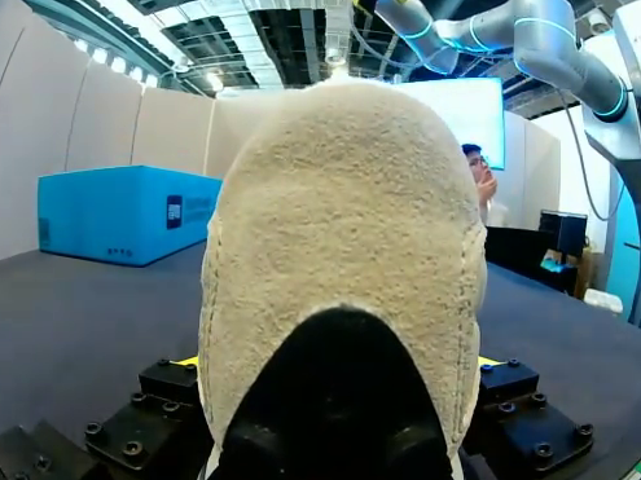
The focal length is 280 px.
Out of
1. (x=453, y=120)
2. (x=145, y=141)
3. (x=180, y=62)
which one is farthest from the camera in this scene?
(x=180, y=62)

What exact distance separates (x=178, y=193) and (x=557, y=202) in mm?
3167

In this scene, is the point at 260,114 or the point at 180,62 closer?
the point at 260,114

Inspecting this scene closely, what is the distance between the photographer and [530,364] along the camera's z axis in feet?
0.47

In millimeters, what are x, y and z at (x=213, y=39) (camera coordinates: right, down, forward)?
(-2254, -4025, 4115)

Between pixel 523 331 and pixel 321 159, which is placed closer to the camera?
pixel 321 159

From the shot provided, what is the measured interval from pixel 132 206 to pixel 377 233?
37.7cm

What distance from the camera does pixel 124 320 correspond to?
0.18 meters

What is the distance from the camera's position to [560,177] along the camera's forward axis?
2027 millimetres

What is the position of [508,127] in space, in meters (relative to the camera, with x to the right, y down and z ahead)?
(1.625, -1.008, 1.841)

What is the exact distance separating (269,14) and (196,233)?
4.85m

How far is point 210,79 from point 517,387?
6894mm

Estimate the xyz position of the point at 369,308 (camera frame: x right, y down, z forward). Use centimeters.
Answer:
(0.9, 1.3, 5.1)

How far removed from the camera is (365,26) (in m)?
3.80

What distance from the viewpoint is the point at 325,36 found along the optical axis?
3.98 meters

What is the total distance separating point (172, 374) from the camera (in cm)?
6.7

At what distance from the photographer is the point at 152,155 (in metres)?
2.11

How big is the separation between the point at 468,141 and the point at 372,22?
3.96 m

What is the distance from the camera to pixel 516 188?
191.0cm

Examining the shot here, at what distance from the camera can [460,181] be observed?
0.190 ft

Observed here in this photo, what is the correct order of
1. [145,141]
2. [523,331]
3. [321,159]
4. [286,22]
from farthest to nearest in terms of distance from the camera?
[286,22], [145,141], [523,331], [321,159]

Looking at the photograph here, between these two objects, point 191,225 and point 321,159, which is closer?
point 321,159

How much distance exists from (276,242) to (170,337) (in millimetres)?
170
